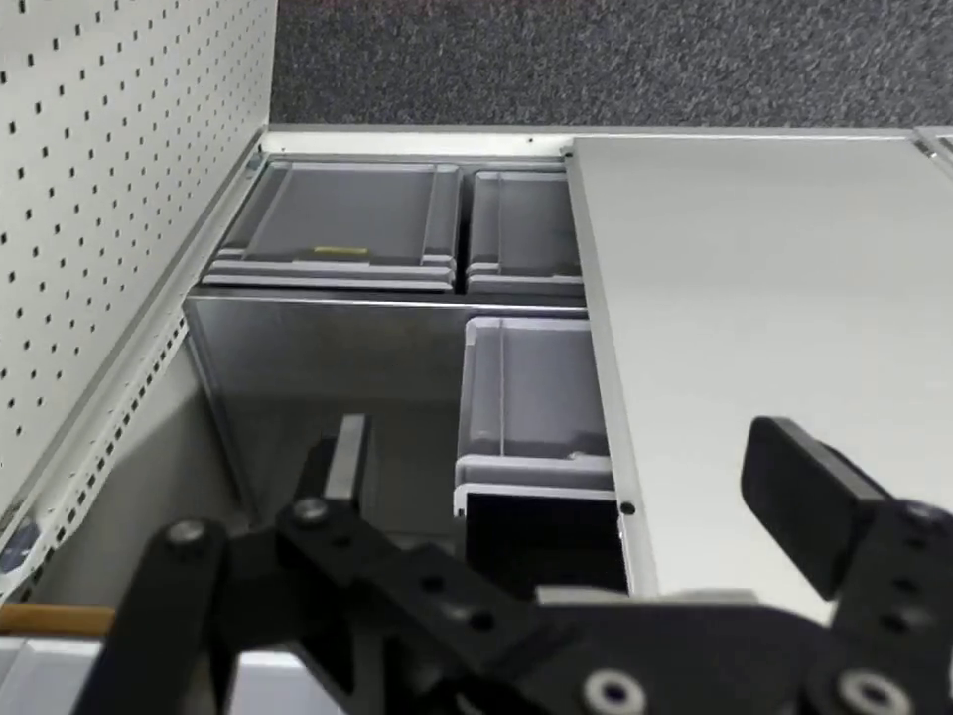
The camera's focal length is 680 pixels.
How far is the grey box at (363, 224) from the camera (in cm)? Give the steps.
Actual size: about 39.0 cm
Opposite edges: (235, 221), (456, 227)
Size in pixels = sqrt((456 - 235)^2 + (227 - 221)^2) = 221 px
Distance = focal length * actual size / size in pixels = 680 * 39.0 / 221 = 120.0 cm
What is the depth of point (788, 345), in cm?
83.9
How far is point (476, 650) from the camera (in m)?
0.080
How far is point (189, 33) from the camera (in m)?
0.836
